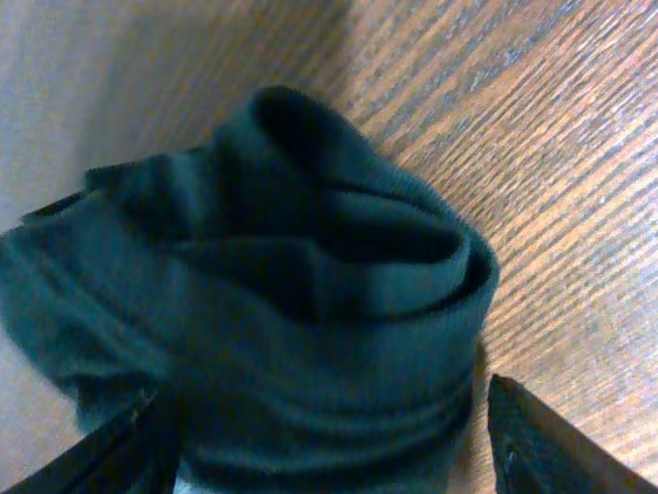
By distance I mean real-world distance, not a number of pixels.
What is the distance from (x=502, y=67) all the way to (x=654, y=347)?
64 mm

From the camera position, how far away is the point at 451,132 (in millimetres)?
98

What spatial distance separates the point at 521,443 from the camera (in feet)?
0.254

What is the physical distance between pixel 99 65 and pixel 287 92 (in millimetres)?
72

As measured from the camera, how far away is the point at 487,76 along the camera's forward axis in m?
0.093

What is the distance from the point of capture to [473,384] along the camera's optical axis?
0.108 m

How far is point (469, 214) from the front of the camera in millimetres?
100

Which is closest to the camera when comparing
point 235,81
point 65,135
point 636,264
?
point 636,264

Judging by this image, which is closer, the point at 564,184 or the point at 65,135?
the point at 564,184

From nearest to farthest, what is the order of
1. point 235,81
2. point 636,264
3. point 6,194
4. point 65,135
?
1. point 636,264
2. point 235,81
3. point 65,135
4. point 6,194

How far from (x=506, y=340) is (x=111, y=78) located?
137 mm

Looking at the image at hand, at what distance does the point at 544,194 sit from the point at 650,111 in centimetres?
2.3

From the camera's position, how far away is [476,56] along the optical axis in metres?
0.093

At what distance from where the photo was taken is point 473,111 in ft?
0.313

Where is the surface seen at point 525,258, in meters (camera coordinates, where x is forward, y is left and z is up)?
(0.097, -0.042, -0.002)

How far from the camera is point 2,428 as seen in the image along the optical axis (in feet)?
0.714

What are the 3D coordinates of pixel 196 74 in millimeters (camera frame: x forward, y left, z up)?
(123, 37, 48)

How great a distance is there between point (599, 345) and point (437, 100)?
62 millimetres

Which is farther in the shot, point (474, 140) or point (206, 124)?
point (206, 124)

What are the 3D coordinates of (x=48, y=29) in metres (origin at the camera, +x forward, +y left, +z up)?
(0.146, 0.095, 0.074)

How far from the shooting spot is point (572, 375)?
0.321 feet

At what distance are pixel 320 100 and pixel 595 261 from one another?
7.1 centimetres

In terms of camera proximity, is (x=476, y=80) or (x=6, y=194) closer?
(x=476, y=80)
